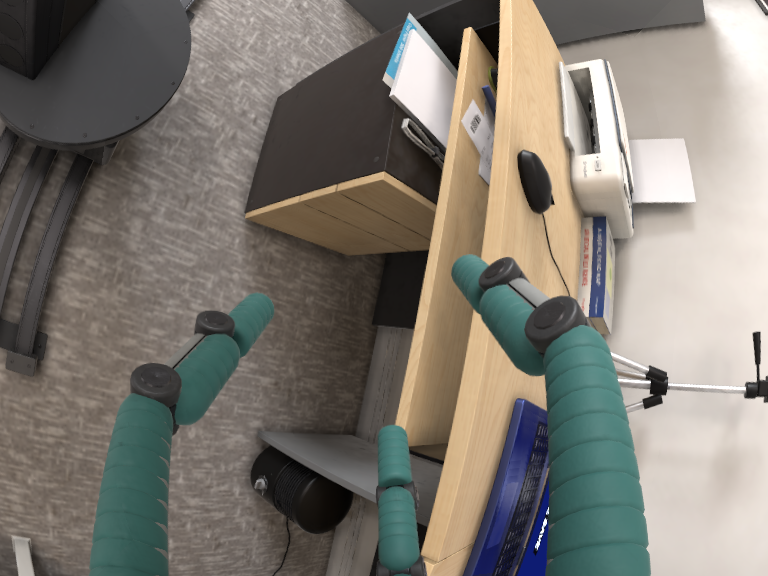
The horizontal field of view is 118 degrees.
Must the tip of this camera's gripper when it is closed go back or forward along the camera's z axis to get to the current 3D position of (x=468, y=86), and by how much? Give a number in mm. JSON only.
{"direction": "forward", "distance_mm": 443}

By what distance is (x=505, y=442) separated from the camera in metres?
0.451

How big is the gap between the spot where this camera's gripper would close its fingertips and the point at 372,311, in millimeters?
1189

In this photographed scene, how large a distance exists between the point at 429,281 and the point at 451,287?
49 mm

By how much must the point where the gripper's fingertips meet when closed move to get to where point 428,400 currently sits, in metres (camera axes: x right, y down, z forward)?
(0.069, 0.130, 0.345)

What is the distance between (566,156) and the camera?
72.0cm

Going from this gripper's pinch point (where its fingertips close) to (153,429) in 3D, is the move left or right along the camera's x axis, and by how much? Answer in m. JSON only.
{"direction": "left", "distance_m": 0.049}

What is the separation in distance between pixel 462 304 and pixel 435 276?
88 millimetres

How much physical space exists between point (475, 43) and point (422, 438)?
29.62 inches

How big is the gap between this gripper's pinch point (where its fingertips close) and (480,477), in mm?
342

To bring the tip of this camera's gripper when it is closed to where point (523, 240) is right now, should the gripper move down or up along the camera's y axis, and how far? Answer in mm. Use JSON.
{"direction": "up", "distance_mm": 95}

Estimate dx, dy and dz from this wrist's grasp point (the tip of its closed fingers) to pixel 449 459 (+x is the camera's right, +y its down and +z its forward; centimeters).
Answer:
(7.9, 16.4, 22.1)

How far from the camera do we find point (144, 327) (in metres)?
0.759

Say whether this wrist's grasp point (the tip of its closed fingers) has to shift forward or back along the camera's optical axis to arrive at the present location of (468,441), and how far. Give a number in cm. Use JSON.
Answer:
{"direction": "forward", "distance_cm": 21.4}

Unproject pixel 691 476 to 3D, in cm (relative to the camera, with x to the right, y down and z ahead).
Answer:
(73.6, 45.1, 59.2)

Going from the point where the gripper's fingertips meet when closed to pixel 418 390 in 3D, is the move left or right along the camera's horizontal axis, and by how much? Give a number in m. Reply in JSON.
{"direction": "right", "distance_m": 0.052}

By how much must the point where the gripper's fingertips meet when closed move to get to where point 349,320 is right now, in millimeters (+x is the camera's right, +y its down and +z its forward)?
(-113, 82, 1102)

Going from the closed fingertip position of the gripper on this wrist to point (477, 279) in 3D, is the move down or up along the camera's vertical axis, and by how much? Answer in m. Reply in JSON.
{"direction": "up", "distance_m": 0.032}

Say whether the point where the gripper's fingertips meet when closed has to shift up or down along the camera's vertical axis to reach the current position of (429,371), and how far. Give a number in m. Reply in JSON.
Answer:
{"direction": "down", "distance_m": 0.088}

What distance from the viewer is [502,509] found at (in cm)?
43.3
